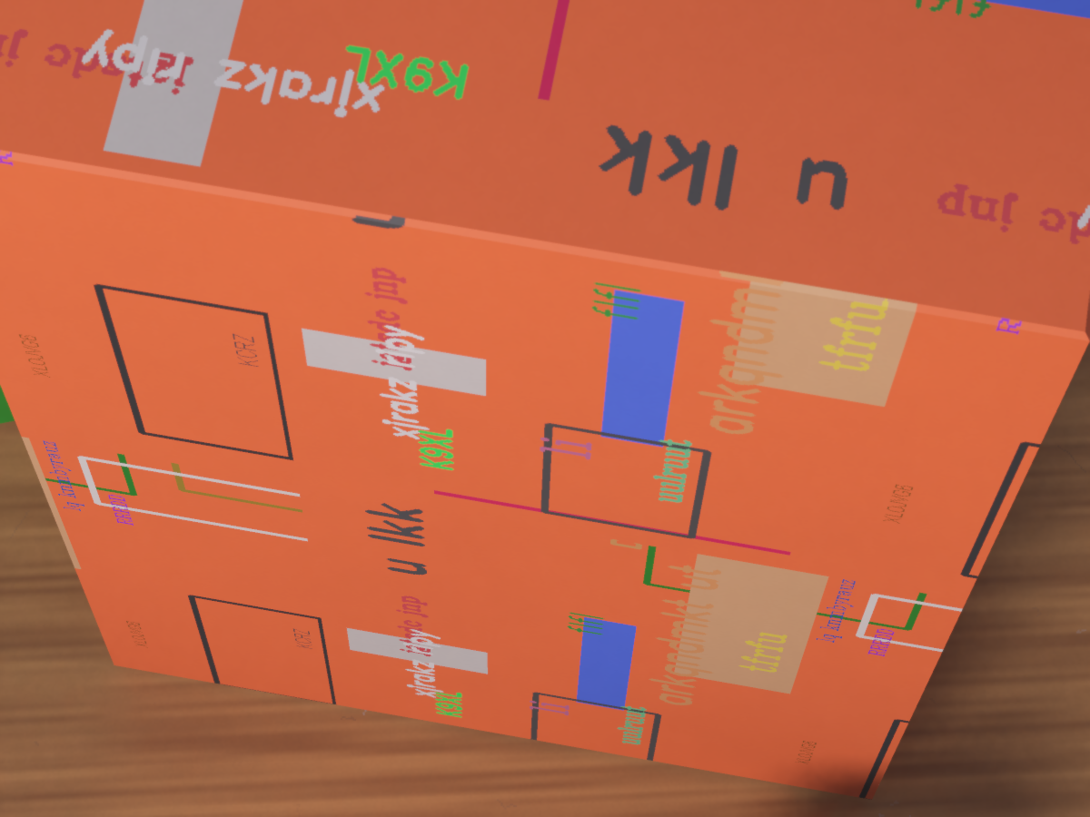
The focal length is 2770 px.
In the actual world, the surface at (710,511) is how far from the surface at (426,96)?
Approximately 9.6cm

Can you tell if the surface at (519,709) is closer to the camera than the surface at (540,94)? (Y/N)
N

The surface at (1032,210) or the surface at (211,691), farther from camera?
The surface at (211,691)

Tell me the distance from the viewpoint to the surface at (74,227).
Approximately 37.6cm

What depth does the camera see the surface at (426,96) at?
Approximately 36.5cm

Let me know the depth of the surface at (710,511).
Approximately 43.0cm

